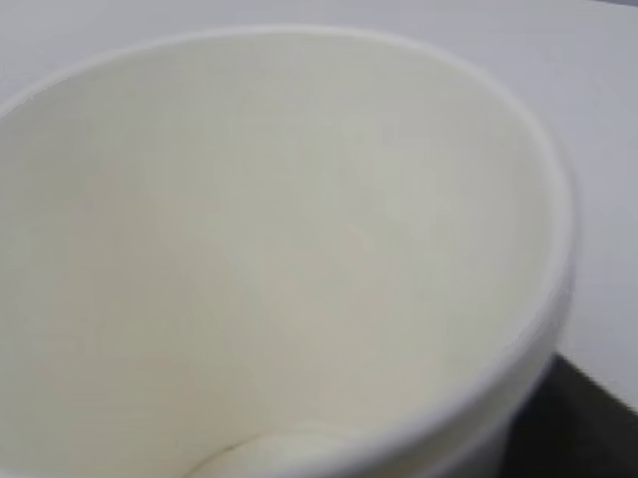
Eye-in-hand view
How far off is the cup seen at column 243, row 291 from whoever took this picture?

13.4 cm.

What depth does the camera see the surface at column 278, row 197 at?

12.5 cm.

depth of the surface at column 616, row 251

19.5 cm.

